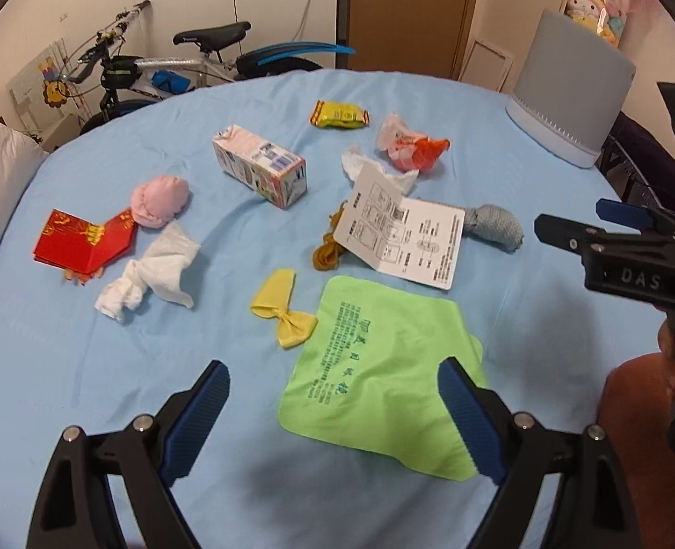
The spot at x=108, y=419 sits 17.0 centimetres from the camera.
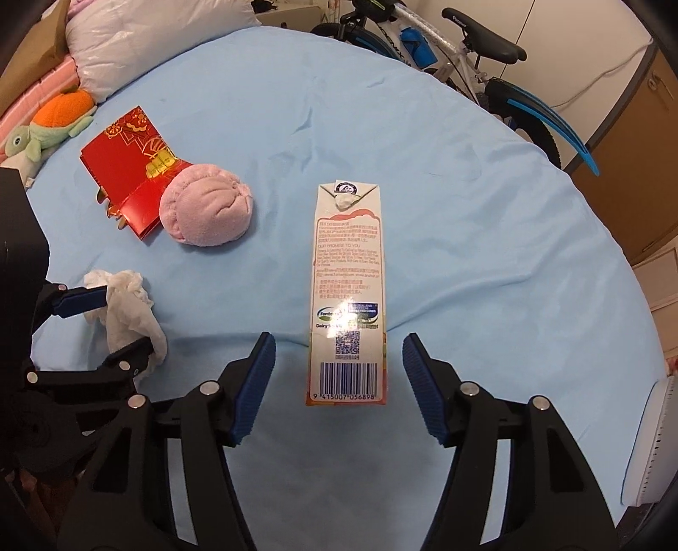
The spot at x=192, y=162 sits 22.0 centimetres from the camera.
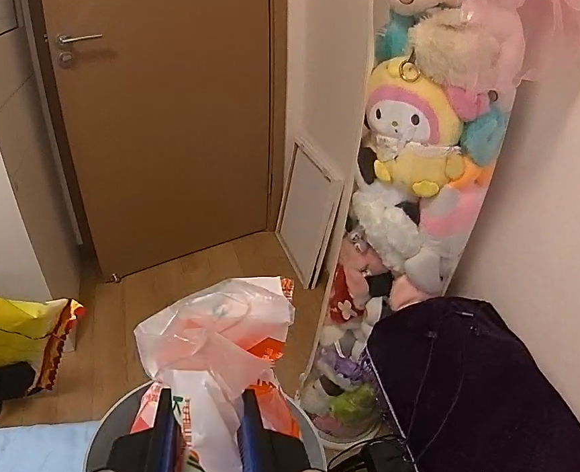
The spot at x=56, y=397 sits 111.0 centimetres from the camera.
